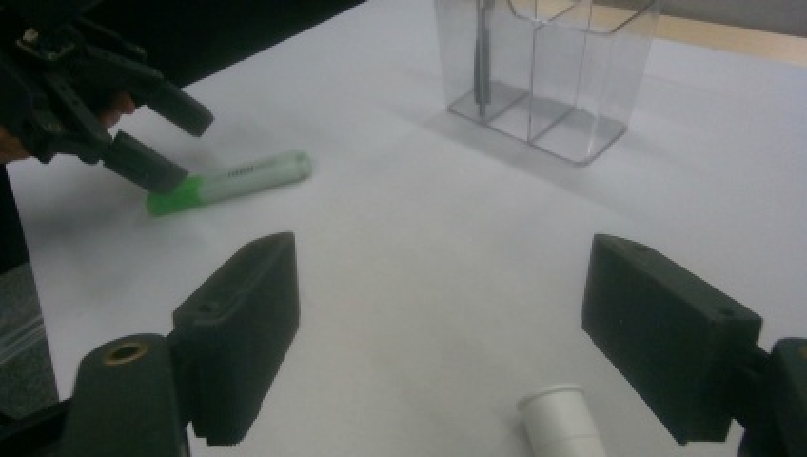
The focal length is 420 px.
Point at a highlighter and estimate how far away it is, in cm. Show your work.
Location: (284, 168)
Opposite edges: (147, 203), (310, 162)
Apparent span = sqrt((310 - 147)^2 + (203 - 162)^2) = 168 px
True span: about 12.1 cm
Distance from the camera = focal length * true span / apparent span = 420 * 12.1 / 168 = 30.2 cm
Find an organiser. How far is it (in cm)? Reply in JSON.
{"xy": [545, 58], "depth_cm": 23.8}
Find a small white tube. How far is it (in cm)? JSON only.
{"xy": [558, 423], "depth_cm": 14.8}
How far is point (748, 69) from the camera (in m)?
0.314
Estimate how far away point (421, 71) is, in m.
0.392
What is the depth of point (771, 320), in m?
0.184
